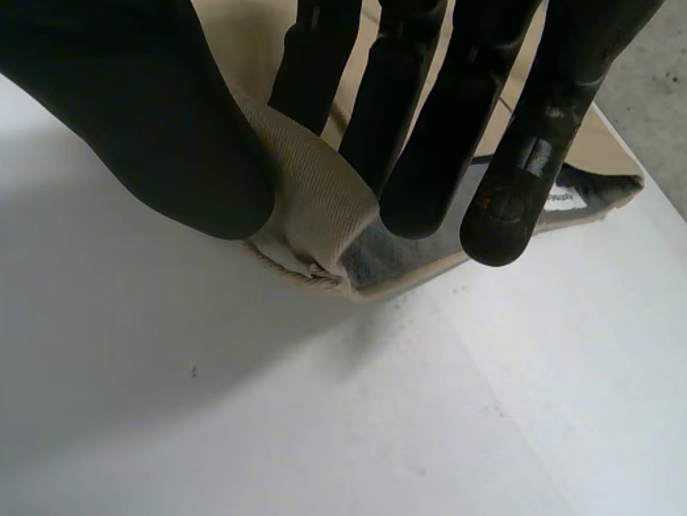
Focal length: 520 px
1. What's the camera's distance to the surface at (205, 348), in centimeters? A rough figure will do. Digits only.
13
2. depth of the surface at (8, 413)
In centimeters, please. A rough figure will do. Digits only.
9
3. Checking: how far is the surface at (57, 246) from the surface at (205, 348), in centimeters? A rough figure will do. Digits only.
4
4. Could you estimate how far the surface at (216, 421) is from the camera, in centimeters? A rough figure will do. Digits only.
12
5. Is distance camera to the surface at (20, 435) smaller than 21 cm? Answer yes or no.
yes
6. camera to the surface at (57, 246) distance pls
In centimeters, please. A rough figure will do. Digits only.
12
